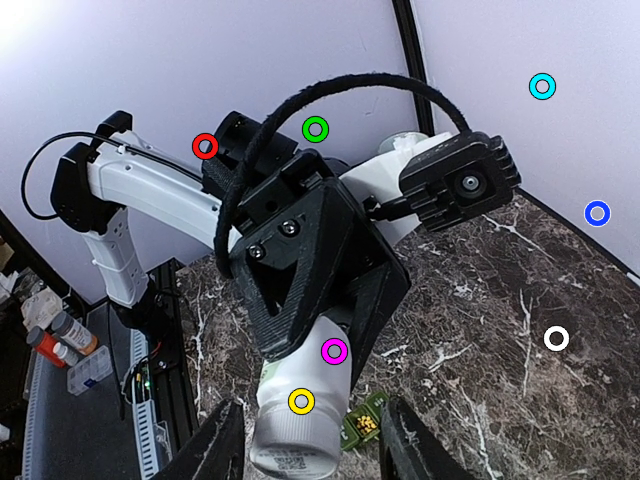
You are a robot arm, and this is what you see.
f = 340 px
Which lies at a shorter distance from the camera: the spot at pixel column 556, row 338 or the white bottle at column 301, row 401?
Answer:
white bottle at column 301, row 401
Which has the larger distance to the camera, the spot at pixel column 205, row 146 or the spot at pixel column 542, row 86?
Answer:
spot at pixel column 205, row 146
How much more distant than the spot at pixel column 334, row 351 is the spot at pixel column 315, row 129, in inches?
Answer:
25
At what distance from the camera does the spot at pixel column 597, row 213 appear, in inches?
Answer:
17
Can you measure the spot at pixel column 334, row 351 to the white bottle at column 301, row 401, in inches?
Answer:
1
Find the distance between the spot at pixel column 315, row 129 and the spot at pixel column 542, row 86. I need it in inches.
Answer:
19
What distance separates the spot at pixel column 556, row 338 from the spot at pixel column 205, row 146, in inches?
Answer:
28
